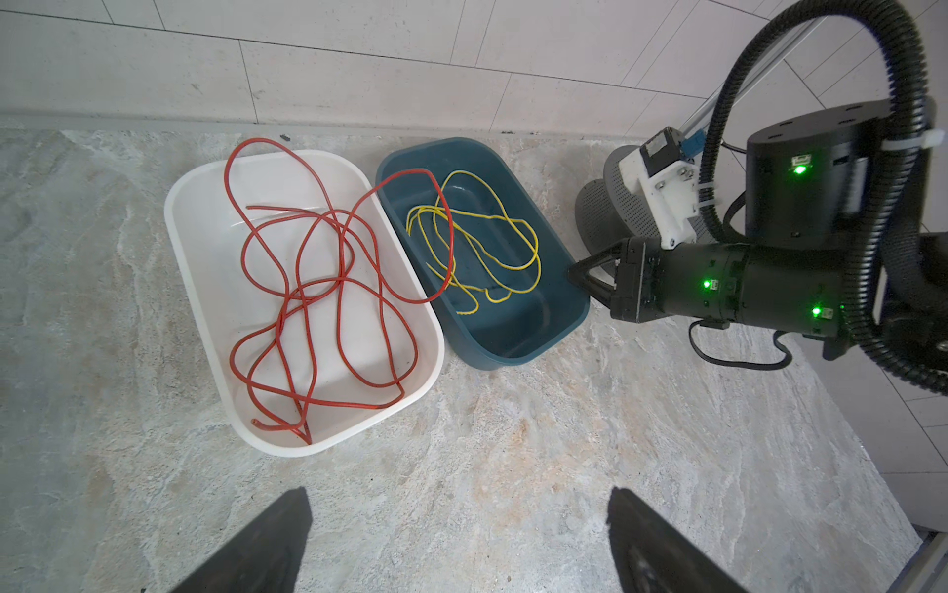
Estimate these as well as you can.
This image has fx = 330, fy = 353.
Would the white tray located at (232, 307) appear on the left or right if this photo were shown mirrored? right
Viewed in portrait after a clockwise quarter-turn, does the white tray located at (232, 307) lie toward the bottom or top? top
